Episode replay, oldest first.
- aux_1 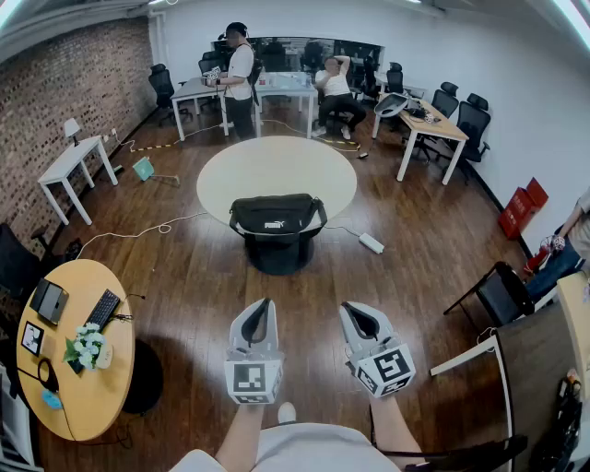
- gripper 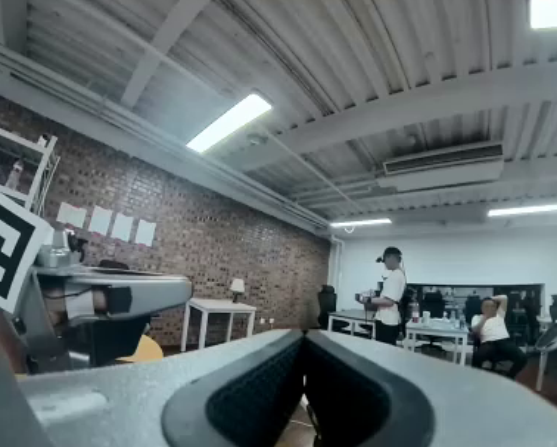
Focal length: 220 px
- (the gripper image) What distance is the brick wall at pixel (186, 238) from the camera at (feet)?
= 9.8
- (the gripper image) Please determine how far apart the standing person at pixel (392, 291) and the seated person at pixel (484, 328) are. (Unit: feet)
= 5.4
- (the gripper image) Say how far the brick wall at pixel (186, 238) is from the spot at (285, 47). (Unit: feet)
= 8.3
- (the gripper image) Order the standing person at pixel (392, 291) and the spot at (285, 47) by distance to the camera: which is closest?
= spot at (285, 47)
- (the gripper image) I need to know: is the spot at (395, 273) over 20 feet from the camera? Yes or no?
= No
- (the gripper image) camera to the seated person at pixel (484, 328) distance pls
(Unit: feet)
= 6.5
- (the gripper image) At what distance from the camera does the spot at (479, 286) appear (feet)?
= 10.8
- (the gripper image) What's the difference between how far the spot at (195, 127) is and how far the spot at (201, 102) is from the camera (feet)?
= 1.5
